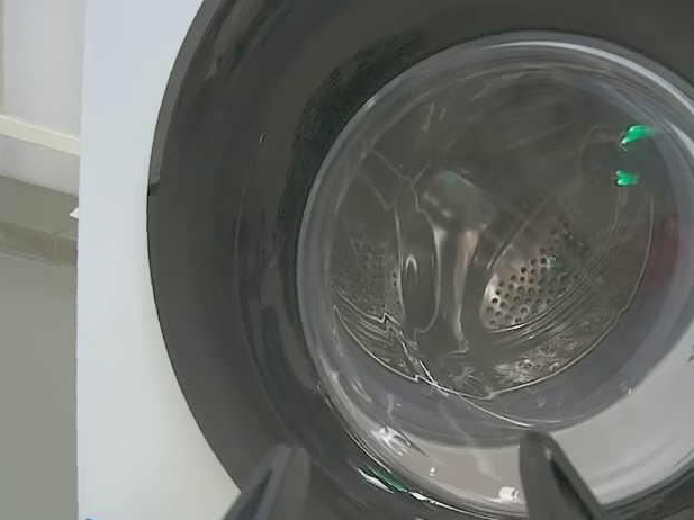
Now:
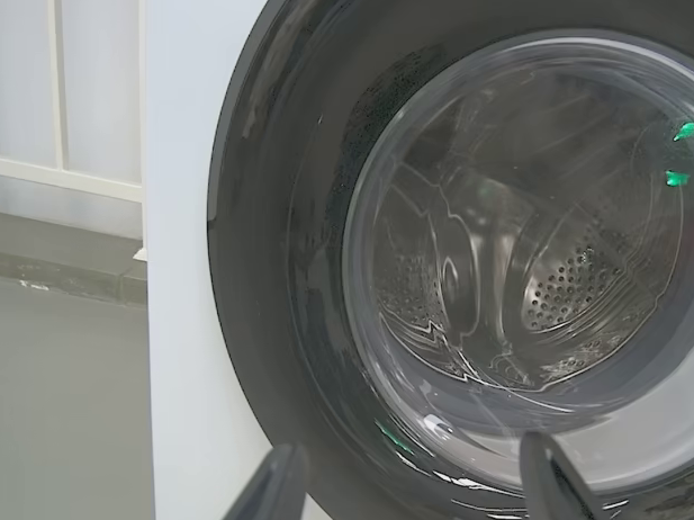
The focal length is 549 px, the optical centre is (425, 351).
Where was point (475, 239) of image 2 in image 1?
[438, 231]
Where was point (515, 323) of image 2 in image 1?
[473, 321]
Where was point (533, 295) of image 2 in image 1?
[494, 293]
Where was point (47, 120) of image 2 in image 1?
out of view
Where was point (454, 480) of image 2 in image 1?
[406, 492]
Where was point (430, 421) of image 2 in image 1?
[386, 433]
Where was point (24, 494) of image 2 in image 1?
out of view
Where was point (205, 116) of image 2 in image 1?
[154, 76]
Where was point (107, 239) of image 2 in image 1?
[40, 192]
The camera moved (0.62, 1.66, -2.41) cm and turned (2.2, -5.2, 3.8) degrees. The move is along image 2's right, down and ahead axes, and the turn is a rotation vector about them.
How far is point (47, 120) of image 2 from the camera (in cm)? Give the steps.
Match in image 1: out of view, so can't triangulate
Depth ≈ 100.7 cm
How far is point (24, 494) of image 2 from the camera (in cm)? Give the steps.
Match in image 1: out of view, so can't triangulate
Depth ≈ 60.9 cm
